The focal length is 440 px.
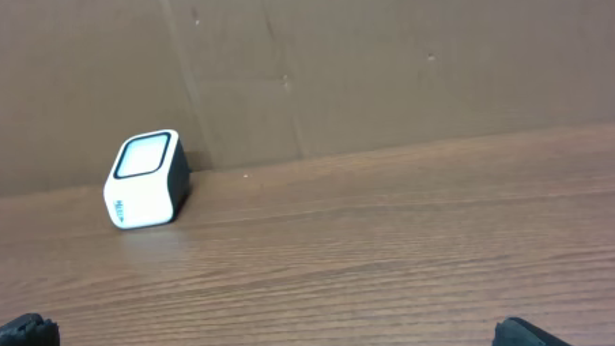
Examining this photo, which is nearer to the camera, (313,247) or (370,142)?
(313,247)

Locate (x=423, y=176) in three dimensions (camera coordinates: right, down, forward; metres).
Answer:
(0.137, 0.004, 0.531)

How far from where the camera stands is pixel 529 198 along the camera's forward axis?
446 millimetres

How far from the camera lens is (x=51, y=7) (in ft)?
2.061

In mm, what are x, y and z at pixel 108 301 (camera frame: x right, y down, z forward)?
(-202, 130, 434)

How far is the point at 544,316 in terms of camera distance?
1.027 feet

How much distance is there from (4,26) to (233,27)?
38.0 cm

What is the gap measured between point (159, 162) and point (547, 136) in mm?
487

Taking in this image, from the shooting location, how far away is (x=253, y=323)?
1.201 ft

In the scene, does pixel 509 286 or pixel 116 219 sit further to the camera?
pixel 116 219

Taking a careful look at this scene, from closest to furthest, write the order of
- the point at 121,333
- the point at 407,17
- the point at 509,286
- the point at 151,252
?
the point at 509,286, the point at 121,333, the point at 151,252, the point at 407,17

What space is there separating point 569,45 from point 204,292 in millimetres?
496

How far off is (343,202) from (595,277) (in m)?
0.251

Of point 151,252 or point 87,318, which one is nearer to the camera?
point 87,318

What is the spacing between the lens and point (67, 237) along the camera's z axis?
58.7 cm

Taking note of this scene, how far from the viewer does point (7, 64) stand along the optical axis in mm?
693

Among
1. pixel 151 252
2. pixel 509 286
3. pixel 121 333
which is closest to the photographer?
pixel 509 286

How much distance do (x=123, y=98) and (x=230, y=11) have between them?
23.0 cm

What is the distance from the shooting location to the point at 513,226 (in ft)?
1.349

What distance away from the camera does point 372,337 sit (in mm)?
328

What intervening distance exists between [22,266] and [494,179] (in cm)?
57.9

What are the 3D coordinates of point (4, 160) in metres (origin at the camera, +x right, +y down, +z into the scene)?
(-0.571, -0.024, 0.796)

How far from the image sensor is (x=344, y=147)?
0.642 meters
